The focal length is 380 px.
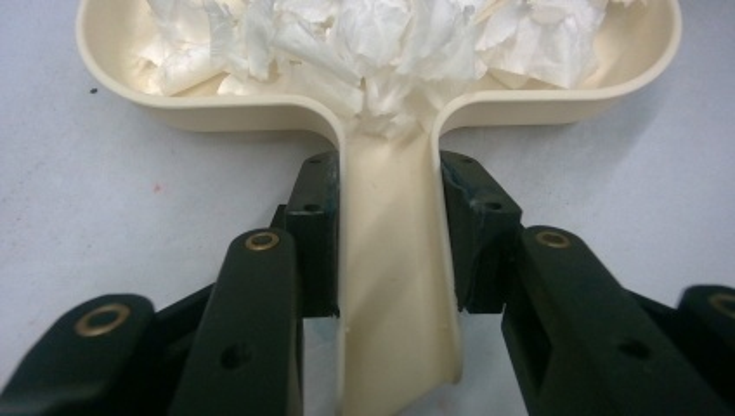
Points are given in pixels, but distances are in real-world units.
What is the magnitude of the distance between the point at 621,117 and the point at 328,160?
0.342 ft

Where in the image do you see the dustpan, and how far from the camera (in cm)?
(396,189), 10.1 cm

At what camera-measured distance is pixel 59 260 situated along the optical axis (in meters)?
0.118

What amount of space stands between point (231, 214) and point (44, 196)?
0.063 meters

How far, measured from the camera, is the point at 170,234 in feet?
0.394

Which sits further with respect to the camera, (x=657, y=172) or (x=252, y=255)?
(x=657, y=172)

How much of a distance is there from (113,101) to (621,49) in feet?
0.539

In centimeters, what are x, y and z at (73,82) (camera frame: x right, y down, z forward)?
(-10.3, -4.4, 13.1)

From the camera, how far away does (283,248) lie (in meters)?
0.070

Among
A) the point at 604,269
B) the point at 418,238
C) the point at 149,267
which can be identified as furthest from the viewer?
the point at 149,267

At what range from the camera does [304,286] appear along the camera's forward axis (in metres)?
0.077

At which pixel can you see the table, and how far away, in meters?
(104,200), 0.122 meters

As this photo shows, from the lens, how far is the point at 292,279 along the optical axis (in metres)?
0.062

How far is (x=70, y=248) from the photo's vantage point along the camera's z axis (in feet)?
0.391

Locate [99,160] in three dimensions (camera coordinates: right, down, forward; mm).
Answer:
(-89, -16, 125)

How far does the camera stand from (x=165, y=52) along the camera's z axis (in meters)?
0.111

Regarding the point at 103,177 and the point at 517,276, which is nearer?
the point at 517,276

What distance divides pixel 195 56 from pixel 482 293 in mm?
100

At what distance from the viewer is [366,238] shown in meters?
0.098
